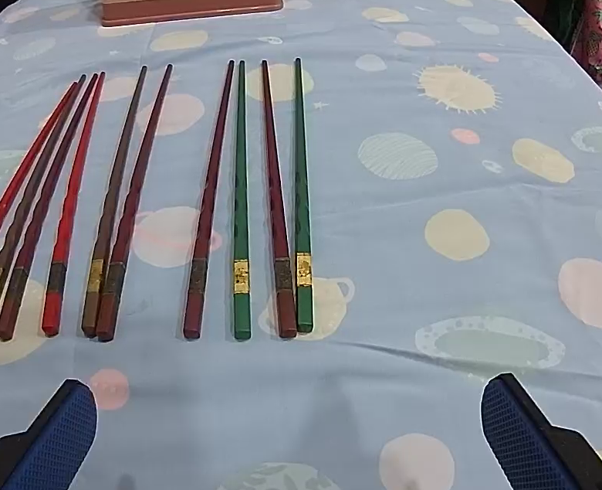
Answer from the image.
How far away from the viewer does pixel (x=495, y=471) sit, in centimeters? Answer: 16.2
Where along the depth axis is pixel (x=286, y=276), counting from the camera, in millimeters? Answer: 218
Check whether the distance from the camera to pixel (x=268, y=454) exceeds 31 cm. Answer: no
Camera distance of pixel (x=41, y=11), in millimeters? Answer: 459
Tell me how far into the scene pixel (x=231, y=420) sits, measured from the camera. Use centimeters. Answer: 17.5
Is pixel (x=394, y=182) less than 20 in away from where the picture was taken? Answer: yes
